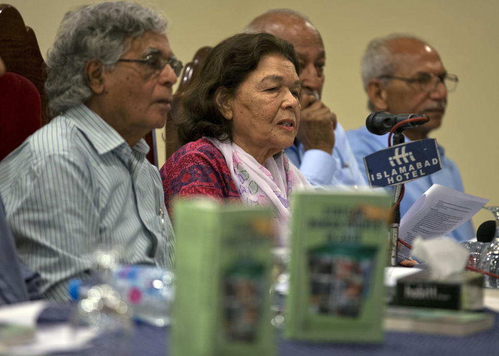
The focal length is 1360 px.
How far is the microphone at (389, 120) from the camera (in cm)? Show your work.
Opposite edges: (365, 120), (428, 120)
Actual size across the view ≈ 15.5 cm
Size in the image = 428 - 365 = 63 px
Distance from the camera = focal length · actual size / size in the image = 1360 · 15.5 / 63 = 334.6 cm
